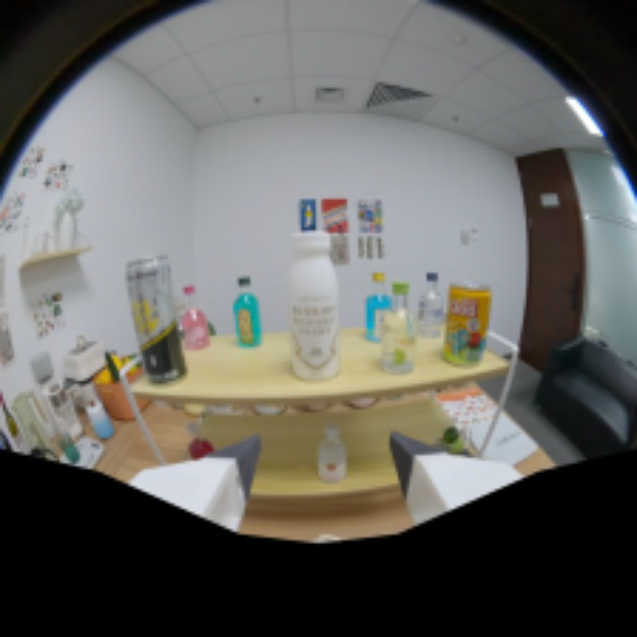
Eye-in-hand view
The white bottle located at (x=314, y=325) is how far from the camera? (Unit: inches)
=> Around 9.3 inches.
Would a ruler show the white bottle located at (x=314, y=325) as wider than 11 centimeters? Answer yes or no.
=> No.
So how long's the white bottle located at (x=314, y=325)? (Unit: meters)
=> Around 0.147 meters long.
